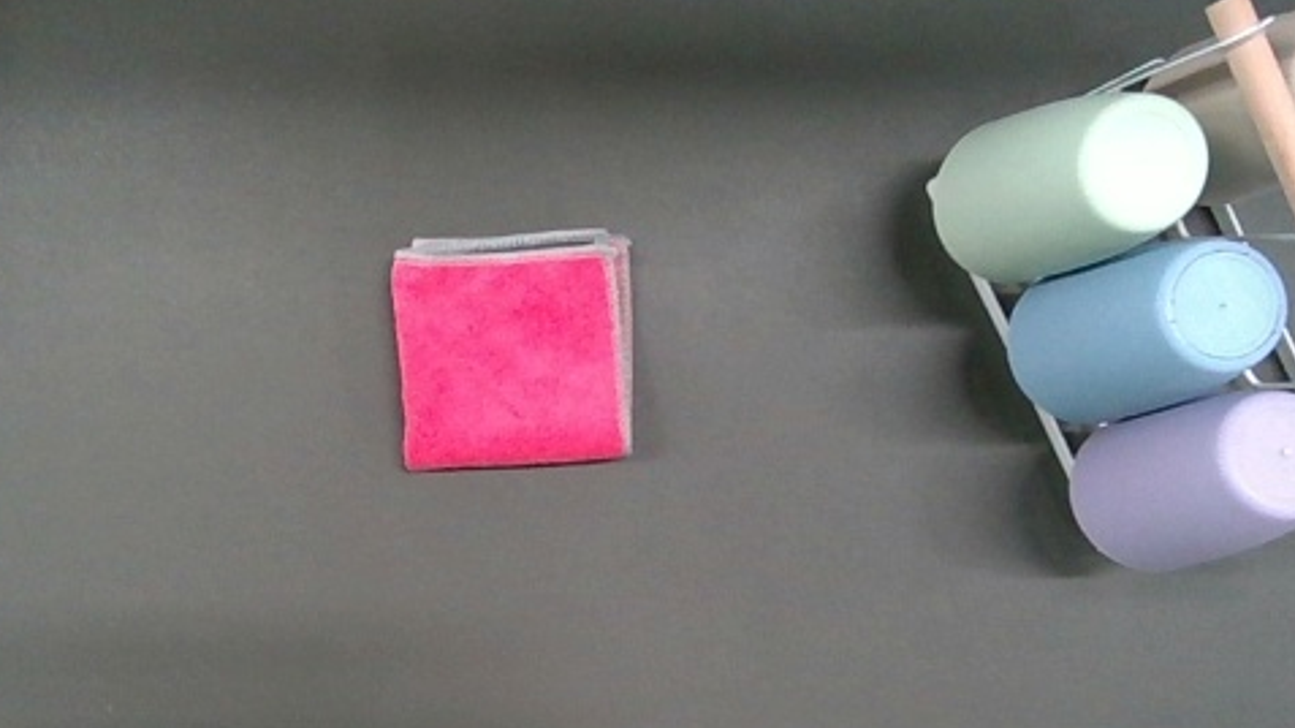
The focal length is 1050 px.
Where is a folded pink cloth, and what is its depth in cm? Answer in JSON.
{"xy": [514, 357], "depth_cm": 55.5}
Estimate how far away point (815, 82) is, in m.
0.546
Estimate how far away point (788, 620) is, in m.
0.582
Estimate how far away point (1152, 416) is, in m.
0.462
